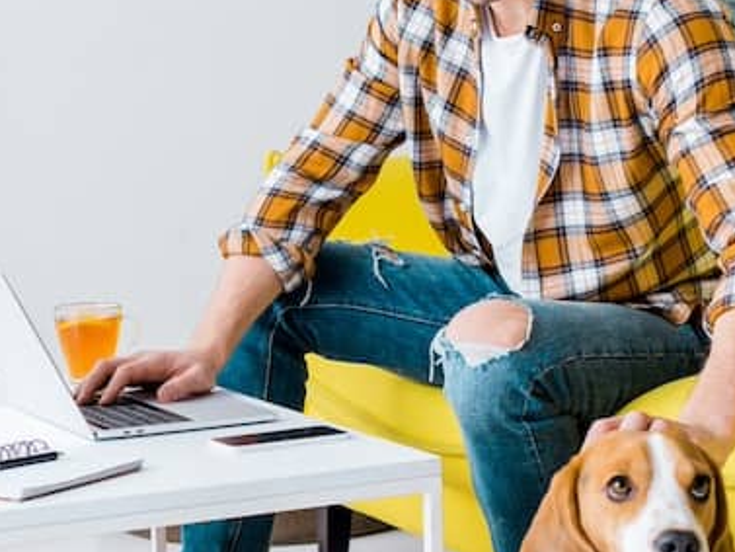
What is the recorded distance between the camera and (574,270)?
2.29 metres

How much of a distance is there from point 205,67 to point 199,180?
206 millimetres

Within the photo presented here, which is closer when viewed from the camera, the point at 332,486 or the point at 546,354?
the point at 332,486

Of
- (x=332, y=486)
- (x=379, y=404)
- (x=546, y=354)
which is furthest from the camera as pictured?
(x=379, y=404)

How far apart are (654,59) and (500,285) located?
14.1 inches

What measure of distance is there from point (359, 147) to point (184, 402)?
1.36 feet

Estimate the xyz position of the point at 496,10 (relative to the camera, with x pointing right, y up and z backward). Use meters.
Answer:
(0.14, 0.28, -2.34)

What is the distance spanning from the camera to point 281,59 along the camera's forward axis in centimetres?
406

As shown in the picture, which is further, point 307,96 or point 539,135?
point 307,96

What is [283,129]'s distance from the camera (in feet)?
13.3

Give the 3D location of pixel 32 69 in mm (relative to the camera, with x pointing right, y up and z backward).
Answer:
(-592, 365, -3858)

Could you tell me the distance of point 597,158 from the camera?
2.25m

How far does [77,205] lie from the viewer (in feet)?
12.8

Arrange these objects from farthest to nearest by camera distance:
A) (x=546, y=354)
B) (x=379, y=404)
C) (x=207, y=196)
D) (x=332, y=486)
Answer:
(x=207, y=196) > (x=379, y=404) > (x=546, y=354) > (x=332, y=486)

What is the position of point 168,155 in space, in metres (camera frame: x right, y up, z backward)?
(-0.36, 0.22, -3.97)

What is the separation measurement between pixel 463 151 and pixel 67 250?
5.43 ft

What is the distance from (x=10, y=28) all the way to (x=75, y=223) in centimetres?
36

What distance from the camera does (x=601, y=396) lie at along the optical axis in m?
2.14

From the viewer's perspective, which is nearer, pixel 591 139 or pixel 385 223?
pixel 591 139

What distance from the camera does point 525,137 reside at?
7.58 feet

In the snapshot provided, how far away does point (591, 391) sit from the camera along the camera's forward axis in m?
2.13

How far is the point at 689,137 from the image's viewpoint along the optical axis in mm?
2085

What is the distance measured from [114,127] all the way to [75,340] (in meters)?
1.44
